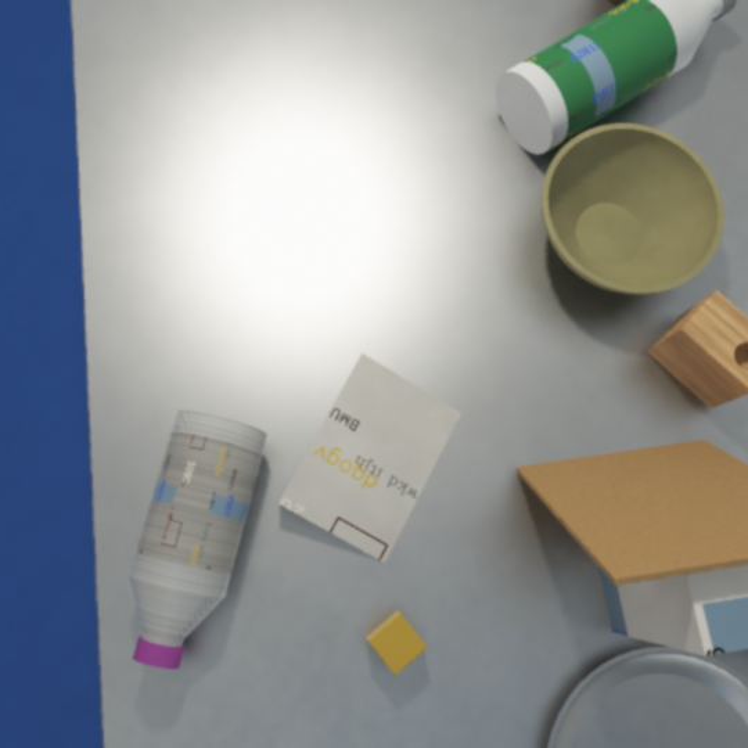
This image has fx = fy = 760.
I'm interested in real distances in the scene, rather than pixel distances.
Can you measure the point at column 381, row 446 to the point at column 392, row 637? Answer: About 13.0 cm
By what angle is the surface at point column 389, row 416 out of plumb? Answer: About 76 deg
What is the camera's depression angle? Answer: About 76 deg
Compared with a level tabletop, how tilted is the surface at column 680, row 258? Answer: About 55 deg
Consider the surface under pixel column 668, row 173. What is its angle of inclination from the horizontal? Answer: About 56 deg
